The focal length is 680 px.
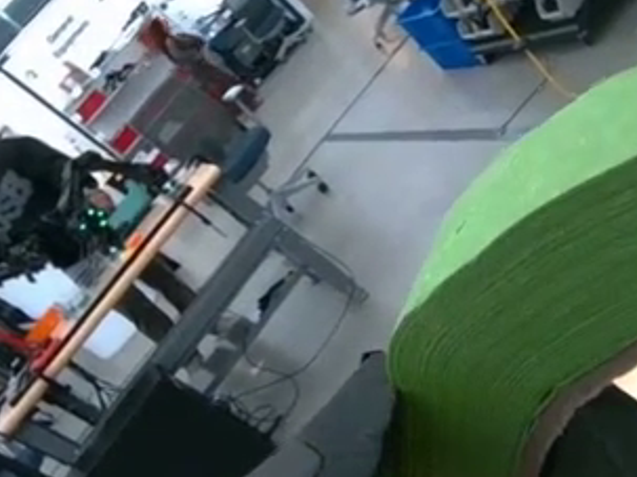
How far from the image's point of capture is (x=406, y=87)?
4369mm

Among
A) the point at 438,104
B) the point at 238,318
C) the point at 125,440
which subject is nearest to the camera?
the point at 125,440

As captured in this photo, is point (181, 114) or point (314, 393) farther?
point (181, 114)

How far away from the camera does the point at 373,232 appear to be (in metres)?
3.338

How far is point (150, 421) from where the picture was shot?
2450 mm

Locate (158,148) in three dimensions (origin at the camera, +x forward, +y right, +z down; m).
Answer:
(4.061, -0.893, -0.510)

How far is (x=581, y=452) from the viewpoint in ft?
0.249

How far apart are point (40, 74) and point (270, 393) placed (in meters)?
2.442

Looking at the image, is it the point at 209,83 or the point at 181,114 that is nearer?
the point at 181,114

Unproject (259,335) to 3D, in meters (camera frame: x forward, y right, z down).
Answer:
(3.203, -0.263, 0.450)

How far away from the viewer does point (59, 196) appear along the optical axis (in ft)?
9.864

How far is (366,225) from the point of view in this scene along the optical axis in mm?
3470

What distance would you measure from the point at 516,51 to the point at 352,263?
134.5cm

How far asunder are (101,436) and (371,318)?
108.9 centimetres

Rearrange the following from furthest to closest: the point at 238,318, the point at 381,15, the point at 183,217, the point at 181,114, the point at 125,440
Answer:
1. the point at 381,15
2. the point at 181,114
3. the point at 238,318
4. the point at 183,217
5. the point at 125,440

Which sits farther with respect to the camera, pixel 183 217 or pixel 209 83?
pixel 209 83

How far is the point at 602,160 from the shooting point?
7.1 cm

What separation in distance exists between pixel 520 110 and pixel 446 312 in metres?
3.043

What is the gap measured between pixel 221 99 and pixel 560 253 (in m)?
4.515

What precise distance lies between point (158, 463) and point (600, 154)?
2.581 meters

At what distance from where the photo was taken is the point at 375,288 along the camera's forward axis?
2925 mm

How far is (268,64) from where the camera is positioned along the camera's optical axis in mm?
4910

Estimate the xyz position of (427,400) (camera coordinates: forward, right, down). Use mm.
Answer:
(90, 15, 22)
